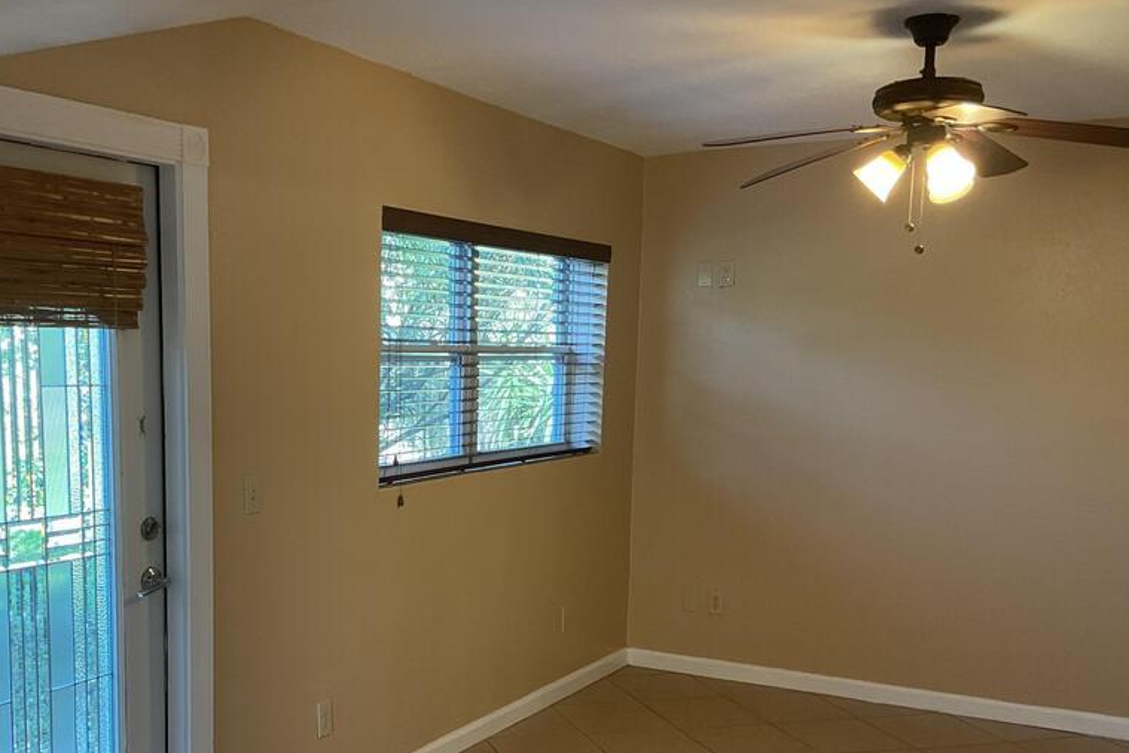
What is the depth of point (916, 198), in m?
3.482
